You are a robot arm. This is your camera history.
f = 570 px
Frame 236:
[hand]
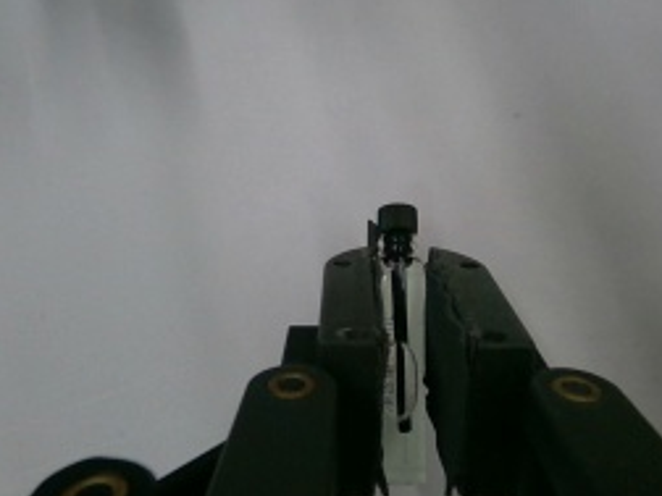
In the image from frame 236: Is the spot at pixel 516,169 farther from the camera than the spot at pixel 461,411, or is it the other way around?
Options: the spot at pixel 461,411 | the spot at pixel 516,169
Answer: the spot at pixel 516,169
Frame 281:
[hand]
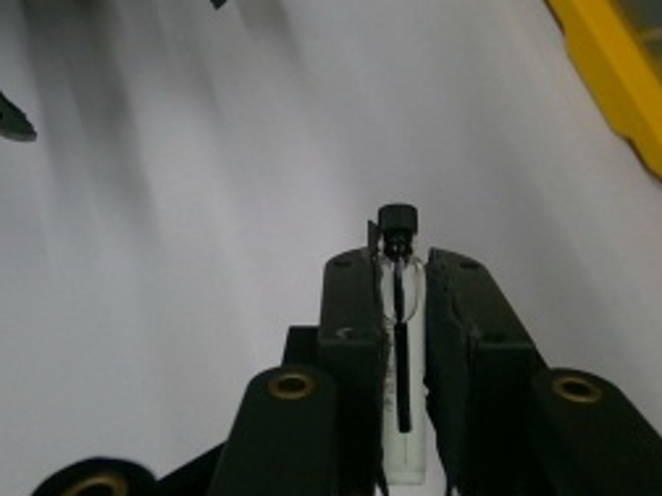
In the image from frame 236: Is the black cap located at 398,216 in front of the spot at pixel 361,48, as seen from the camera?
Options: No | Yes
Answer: Yes
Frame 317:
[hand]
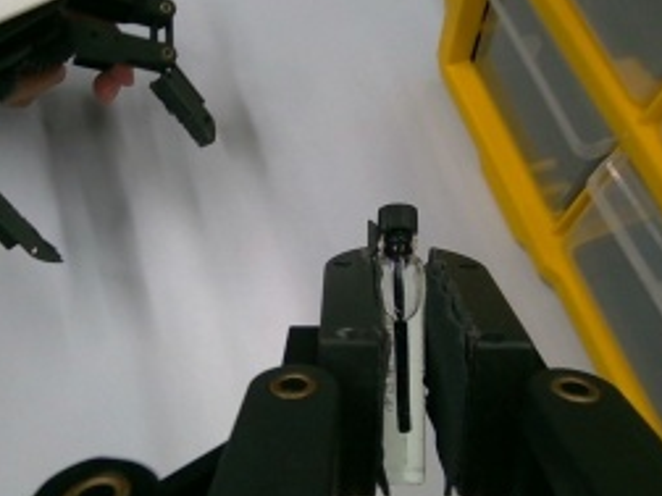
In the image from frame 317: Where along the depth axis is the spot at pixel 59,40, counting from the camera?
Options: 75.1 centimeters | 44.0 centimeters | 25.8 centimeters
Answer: 25.8 centimeters
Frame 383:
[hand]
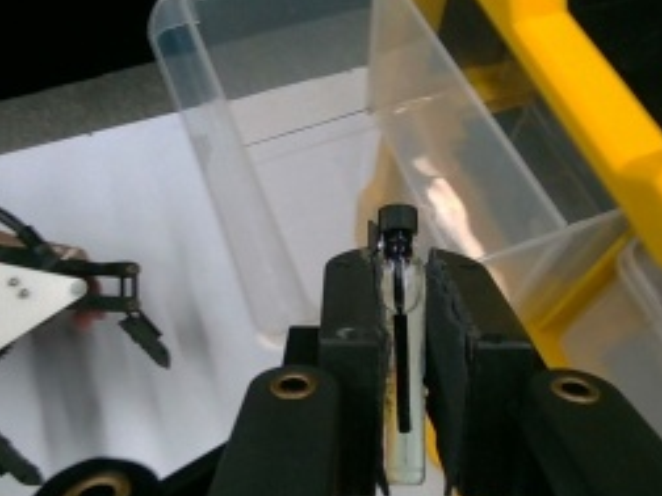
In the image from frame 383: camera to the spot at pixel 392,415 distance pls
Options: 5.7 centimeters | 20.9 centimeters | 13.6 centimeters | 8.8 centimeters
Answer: 8.8 centimeters
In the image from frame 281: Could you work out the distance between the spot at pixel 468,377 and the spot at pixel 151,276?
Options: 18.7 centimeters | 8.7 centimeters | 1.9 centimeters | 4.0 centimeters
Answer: 18.7 centimeters
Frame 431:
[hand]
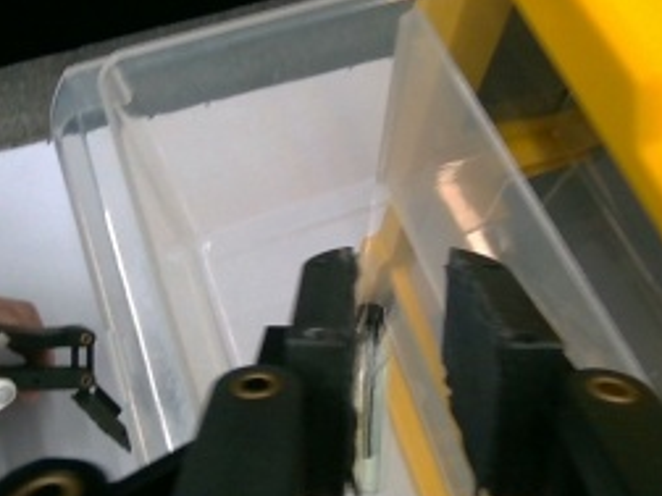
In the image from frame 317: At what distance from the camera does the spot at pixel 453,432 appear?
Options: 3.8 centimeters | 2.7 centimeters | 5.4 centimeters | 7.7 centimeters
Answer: 7.7 centimeters
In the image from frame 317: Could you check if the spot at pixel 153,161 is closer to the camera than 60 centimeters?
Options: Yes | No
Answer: Yes
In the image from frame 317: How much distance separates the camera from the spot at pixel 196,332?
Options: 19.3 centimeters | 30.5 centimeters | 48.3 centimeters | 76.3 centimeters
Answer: 30.5 centimeters
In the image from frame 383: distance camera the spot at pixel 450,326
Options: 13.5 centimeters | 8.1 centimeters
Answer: 8.1 centimeters
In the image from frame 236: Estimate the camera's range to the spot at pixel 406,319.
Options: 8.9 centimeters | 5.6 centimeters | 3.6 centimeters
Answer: 8.9 centimeters
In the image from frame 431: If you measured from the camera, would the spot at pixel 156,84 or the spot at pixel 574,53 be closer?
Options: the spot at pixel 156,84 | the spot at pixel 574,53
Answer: the spot at pixel 574,53
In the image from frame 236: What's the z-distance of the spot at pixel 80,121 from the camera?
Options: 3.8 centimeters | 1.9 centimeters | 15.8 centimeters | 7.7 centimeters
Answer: 15.8 centimeters
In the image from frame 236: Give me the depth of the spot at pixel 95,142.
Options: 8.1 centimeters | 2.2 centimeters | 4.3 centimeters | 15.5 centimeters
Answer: 15.5 centimeters
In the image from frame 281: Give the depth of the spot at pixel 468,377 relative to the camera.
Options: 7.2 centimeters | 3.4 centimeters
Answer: 7.2 centimeters
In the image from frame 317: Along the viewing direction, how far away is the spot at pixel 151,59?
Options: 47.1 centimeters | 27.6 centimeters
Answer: 27.6 centimeters
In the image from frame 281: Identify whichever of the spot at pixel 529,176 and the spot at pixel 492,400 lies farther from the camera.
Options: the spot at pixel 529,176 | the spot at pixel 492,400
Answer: the spot at pixel 529,176
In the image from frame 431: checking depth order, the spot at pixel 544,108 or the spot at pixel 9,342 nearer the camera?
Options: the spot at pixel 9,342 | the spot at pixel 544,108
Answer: the spot at pixel 544,108
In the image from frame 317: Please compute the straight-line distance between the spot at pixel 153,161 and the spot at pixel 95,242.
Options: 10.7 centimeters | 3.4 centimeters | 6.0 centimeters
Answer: 6.0 centimeters
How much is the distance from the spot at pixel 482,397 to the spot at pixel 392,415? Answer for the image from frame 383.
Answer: 2.0 centimeters
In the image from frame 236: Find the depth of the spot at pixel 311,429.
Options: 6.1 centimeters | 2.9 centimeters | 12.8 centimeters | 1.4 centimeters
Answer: 6.1 centimeters
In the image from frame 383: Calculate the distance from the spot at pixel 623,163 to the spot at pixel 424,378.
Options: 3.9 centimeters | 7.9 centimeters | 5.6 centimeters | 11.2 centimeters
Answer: 7.9 centimeters
